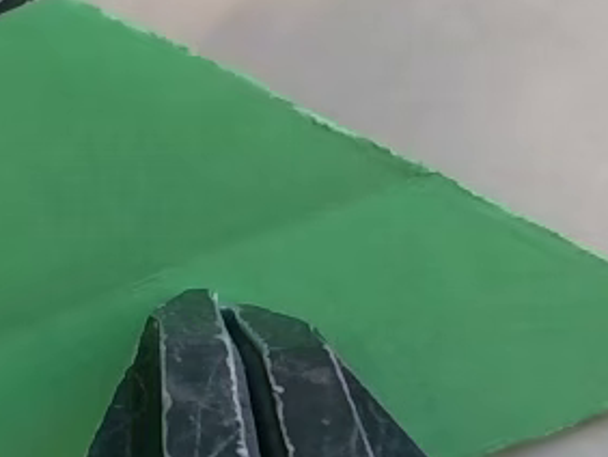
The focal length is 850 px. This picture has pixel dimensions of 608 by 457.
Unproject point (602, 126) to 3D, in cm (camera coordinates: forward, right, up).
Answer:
(13.1, 4.3, 1.5)

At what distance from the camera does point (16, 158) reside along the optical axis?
3.94 inches

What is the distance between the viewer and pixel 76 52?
101 millimetres

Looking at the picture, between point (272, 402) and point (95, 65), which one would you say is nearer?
point (272, 402)

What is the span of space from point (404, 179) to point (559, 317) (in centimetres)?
2.5

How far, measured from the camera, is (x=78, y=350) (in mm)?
103

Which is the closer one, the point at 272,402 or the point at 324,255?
the point at 272,402

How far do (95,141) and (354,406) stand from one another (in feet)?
0.158

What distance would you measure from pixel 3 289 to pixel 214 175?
0.030 metres

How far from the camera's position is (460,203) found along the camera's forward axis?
108 mm

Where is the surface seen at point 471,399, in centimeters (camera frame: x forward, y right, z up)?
(10.5, 1.9, -2.0)

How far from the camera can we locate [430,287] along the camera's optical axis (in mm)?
106

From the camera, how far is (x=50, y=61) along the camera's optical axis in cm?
10.1

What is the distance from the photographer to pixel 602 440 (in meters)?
0.105

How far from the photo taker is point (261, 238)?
4.15 inches

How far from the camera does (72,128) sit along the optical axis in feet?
0.333

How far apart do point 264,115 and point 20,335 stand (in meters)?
0.041

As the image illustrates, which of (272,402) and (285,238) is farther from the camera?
(285,238)

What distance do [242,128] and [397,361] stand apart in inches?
1.34

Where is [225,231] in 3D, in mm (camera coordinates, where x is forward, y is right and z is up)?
(105, -10, 0)

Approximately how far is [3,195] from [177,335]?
0.102 ft
